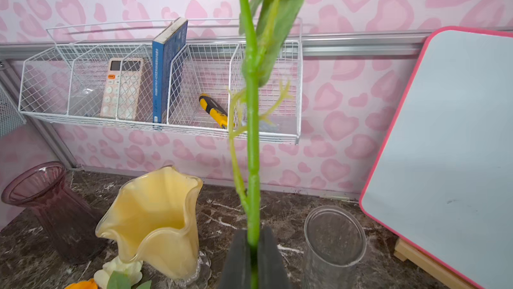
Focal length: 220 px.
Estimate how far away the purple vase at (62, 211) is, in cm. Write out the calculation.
Actual span ≈ 22.6 cm
Opposite edges: (22, 173), (102, 249)
Span in pixels = √((102 - 22)² + (249 - 173)²) = 110 px
Distance from the camera = focal length · actual span / span in pixels = 220 · 22.6 / 110 = 45.2 cm
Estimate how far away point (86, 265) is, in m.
0.49
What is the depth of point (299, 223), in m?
0.52
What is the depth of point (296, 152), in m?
0.56
